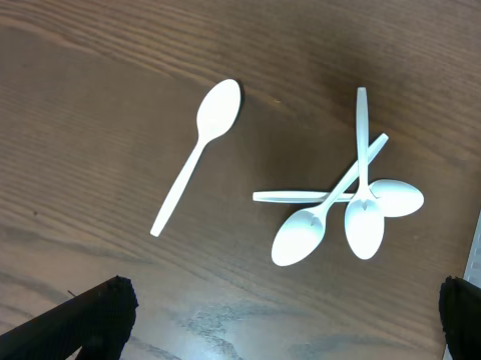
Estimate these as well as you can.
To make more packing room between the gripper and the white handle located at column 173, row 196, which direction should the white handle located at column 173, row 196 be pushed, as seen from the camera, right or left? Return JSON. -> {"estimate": "left"}
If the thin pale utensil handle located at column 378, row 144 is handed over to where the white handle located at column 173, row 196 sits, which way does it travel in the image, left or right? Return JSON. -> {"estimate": "left"}
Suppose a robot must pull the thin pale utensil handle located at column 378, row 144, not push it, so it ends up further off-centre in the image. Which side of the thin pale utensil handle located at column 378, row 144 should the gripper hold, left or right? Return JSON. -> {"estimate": "right"}
